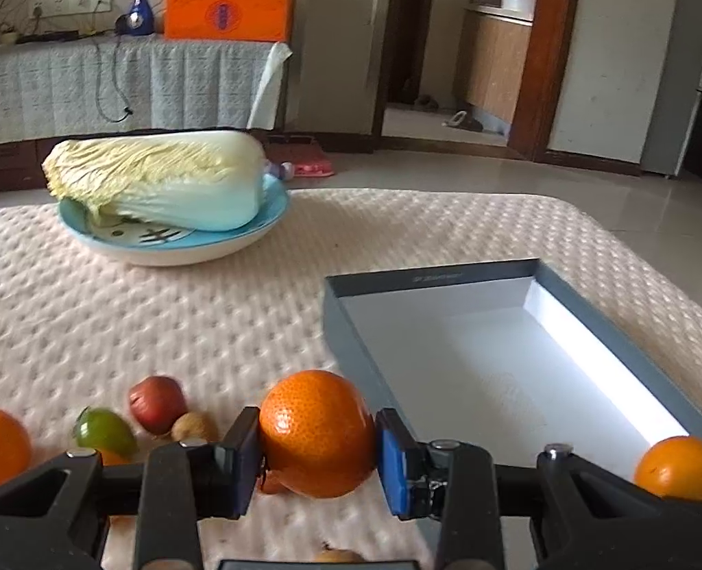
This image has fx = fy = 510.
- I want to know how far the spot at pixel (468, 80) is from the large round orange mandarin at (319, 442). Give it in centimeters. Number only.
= 357.4
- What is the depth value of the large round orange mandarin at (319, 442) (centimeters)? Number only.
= 12.9
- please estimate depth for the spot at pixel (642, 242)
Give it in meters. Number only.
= 1.972
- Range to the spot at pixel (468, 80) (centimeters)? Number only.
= 328.8
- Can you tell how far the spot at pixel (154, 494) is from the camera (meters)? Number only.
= 0.078
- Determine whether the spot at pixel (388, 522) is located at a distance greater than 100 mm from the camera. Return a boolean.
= True
